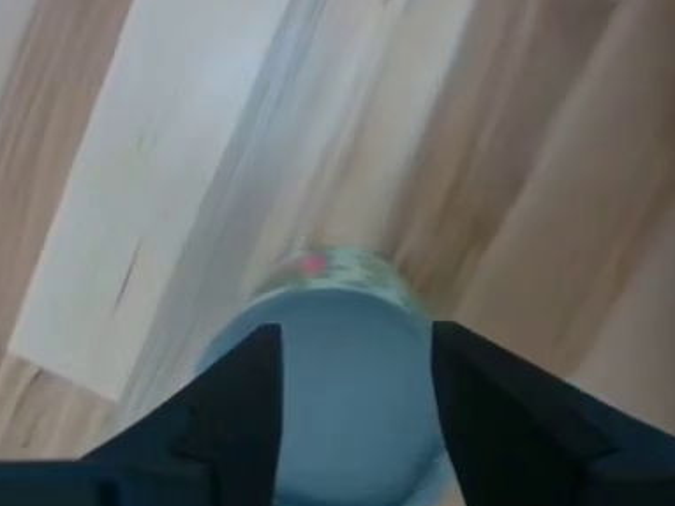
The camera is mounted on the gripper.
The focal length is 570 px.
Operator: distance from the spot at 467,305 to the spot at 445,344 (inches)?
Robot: 4.2
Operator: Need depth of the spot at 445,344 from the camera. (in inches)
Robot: 3.9
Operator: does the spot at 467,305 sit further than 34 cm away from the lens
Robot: no
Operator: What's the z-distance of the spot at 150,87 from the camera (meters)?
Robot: 0.193
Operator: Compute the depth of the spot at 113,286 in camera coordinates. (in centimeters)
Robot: 20.5
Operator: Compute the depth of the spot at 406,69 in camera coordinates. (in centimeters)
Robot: 19.0
